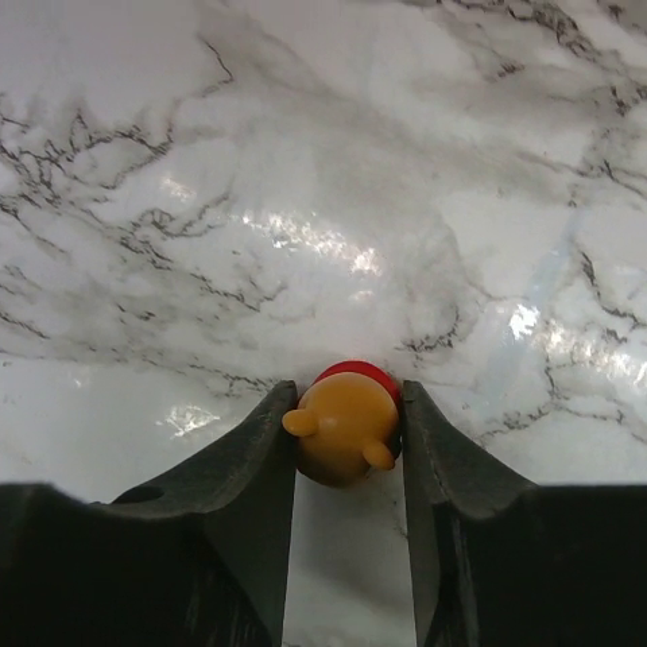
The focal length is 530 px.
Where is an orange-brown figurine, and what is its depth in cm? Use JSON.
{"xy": [344, 421], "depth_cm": 11.9}
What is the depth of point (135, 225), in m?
0.159
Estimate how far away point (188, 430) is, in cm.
15.8
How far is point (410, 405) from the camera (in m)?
0.128
